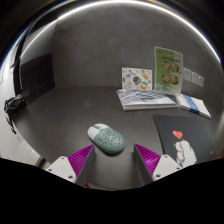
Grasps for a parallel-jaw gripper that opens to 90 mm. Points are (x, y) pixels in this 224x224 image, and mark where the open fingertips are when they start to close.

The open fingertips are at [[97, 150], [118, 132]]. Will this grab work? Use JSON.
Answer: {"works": true}

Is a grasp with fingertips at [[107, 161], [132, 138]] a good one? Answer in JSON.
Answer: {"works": false, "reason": "slips"}

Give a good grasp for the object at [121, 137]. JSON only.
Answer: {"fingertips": [[90, 146], [114, 128]]}

